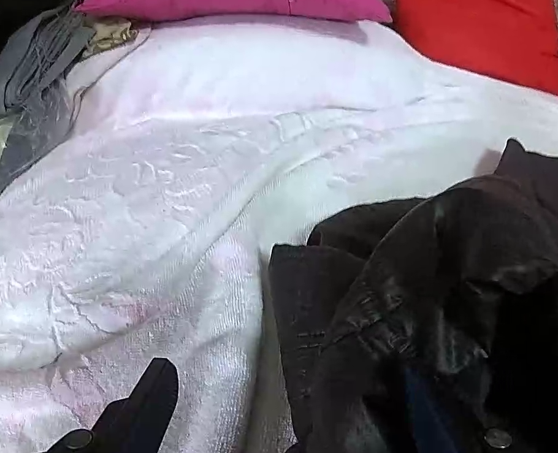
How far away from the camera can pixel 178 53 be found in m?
0.449

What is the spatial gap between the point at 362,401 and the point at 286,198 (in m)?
0.202

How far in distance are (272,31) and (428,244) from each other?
0.414 meters

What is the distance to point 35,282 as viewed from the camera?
0.249 m

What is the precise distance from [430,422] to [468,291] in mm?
56

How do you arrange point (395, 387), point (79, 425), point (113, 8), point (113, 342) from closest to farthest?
point (395, 387) < point (79, 425) < point (113, 342) < point (113, 8)

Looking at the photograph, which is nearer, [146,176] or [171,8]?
[146,176]

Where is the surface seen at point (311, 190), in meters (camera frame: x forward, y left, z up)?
(0.306, -0.026, 0.030)

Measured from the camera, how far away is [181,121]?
1.452 ft

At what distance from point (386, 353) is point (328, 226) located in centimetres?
12.2

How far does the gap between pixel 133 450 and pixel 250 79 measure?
44.1 cm

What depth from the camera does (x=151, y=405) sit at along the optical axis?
0.092 metres

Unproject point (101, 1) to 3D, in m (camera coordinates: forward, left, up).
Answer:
(0.397, 0.234, 0.307)

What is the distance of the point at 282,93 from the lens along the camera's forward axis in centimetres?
44.3

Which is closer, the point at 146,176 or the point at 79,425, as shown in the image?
the point at 79,425

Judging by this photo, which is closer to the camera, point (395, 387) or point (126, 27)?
point (395, 387)

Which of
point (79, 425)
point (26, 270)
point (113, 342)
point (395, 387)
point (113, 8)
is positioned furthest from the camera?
point (113, 8)

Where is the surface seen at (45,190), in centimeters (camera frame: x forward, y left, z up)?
(34.2, 24.6, 4.3)

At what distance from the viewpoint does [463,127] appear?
403 millimetres

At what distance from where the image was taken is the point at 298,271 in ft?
0.672

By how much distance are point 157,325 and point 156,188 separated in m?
0.149

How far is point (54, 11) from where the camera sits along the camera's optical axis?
0.402m

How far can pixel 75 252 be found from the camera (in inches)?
10.54
